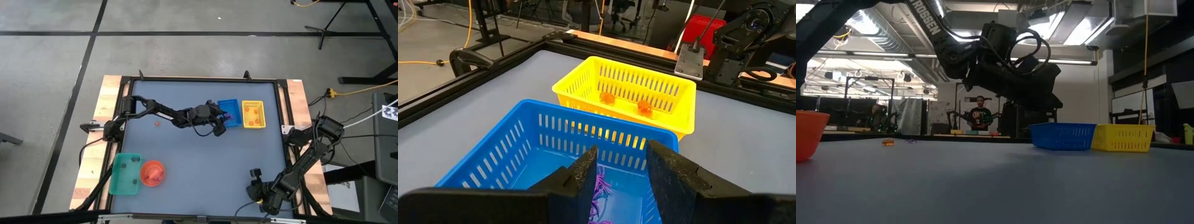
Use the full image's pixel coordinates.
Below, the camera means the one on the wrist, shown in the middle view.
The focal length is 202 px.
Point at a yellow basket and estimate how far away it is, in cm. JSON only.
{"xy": [584, 74], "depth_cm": 28.2}
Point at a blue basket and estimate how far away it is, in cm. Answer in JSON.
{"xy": [510, 149], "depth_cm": 18.2}
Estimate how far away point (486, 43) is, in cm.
243.0
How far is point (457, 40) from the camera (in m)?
2.524
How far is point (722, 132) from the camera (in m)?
0.272
